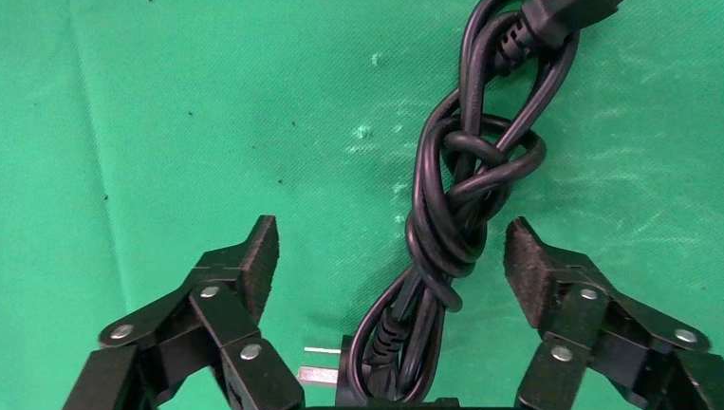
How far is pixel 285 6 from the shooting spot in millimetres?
176

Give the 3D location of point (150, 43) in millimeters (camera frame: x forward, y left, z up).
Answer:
(195, 99, 76)

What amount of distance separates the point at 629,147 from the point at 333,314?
15.5 cm

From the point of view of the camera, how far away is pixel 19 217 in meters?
0.245

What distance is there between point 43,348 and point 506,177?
1.020ft

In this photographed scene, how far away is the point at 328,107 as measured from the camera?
0.184m

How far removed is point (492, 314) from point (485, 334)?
1.2cm

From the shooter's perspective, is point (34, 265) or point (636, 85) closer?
point (636, 85)

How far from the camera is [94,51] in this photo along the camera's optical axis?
204mm

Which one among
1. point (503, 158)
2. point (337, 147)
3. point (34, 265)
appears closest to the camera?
point (503, 158)

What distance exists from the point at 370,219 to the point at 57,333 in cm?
22.6

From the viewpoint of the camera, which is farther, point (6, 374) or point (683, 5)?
point (6, 374)

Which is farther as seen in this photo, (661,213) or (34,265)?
(34,265)

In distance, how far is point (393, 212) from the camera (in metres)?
0.192

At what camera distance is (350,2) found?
0.557 feet

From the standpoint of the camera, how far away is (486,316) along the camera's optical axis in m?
0.199

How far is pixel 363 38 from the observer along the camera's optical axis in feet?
0.566

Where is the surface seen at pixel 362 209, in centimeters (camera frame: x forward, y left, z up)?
(19.5, -0.1, -0.2)

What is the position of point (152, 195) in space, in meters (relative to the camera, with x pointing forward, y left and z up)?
(0.218, 0.110, 0.005)

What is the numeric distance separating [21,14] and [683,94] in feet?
0.977

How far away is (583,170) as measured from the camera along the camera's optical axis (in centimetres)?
17.0

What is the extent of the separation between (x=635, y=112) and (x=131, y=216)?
0.804 ft

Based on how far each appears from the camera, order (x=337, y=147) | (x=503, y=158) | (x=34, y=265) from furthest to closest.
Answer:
(x=34, y=265) > (x=337, y=147) > (x=503, y=158)
